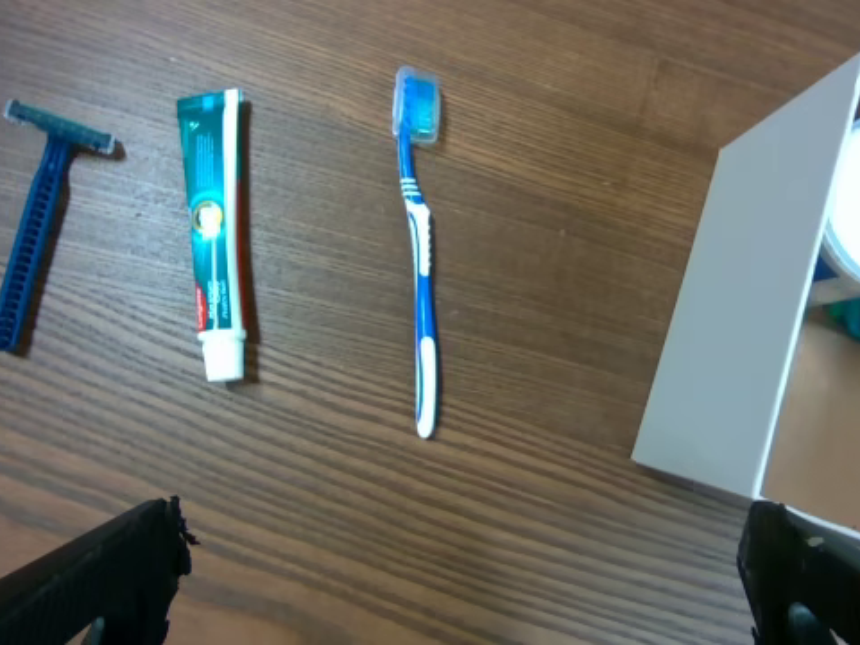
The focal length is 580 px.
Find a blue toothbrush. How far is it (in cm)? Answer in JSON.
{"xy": [420, 253], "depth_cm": 29.0}
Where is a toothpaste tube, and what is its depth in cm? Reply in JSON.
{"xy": [215, 235], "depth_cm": 27.3}
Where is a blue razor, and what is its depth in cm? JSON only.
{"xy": [33, 223], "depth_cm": 27.5}
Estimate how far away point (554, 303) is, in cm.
30.6
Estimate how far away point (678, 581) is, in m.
0.30
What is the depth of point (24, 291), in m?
0.27
